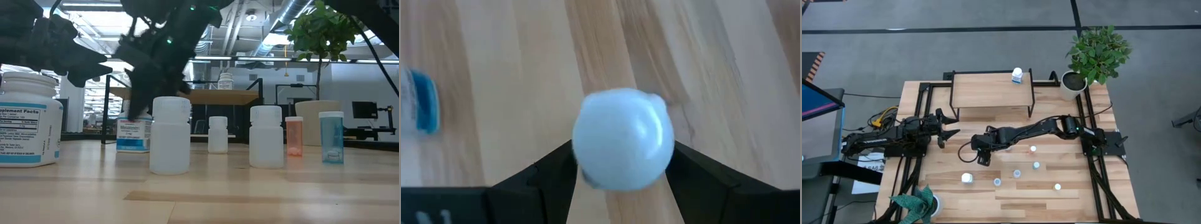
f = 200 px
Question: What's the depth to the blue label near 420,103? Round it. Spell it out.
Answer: fourteen centimetres

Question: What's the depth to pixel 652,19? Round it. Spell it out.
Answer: seventeen centimetres

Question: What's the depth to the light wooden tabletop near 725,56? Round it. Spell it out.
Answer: seventeen centimetres

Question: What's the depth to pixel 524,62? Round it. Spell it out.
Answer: seventeen centimetres

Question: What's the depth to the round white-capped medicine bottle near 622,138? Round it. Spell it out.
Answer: seven centimetres

